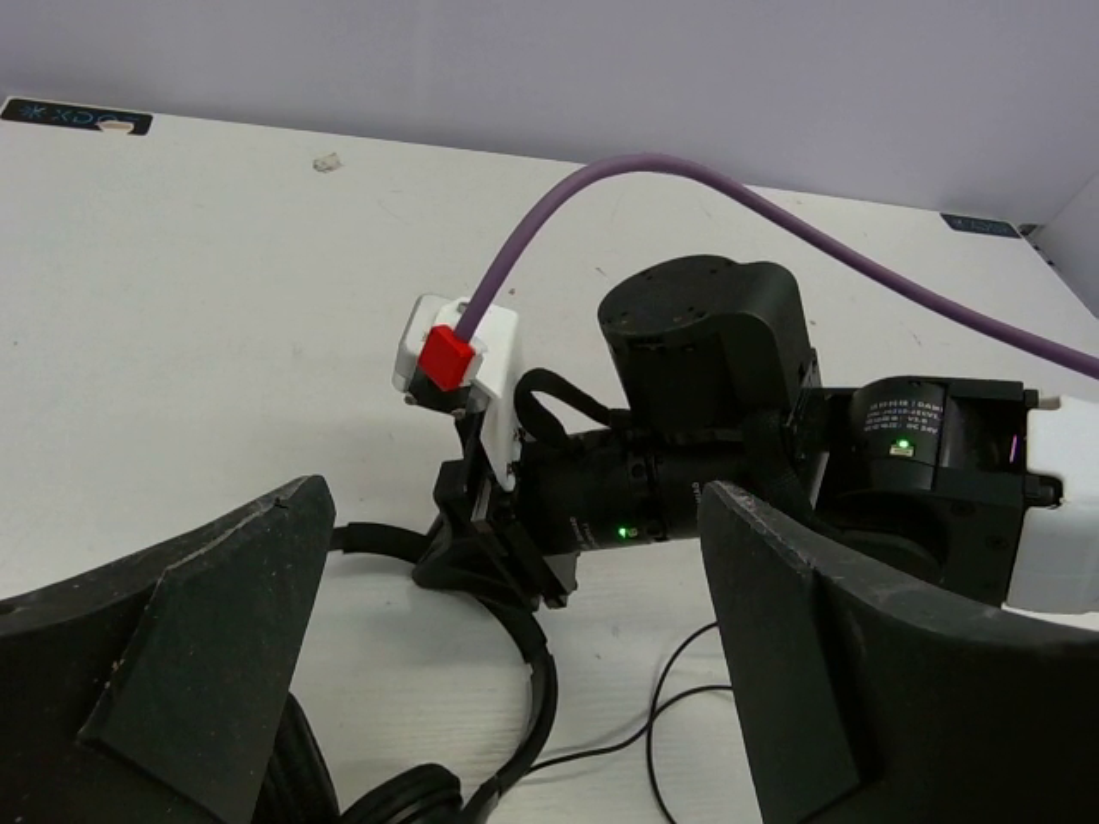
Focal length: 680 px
How wide is the red plug at (447, 357) from the gripper's point of view? Use metres. Roughly is fine. -> 0.02
Please tell me the depth of the red plug at (447, 357) as seen from the camera. Use metres. Roughly is fine. -> 0.25
